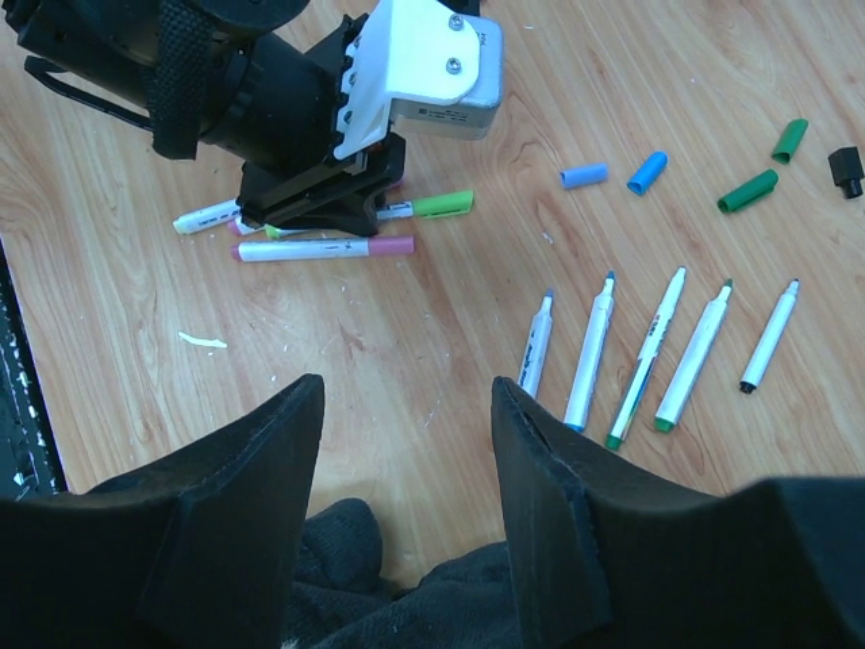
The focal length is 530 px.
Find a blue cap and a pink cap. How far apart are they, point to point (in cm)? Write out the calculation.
Blue cap: at (577, 176), depth ≈ 35.7 cm
Pink cap: at (380, 244), depth ≈ 35.5 cm
Offset across the image ≈ 14.2 cm
Depth offset = 35.7 − 35.5 = 0.2 cm
Distance = √(offset across the image² + depth offset²) = √(14.2² + 0.2²) = 14.2 cm
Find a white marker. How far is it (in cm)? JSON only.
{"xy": [771, 338], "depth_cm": 33.6}
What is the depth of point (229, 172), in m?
0.37
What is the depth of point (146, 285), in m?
0.36
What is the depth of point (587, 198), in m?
0.36
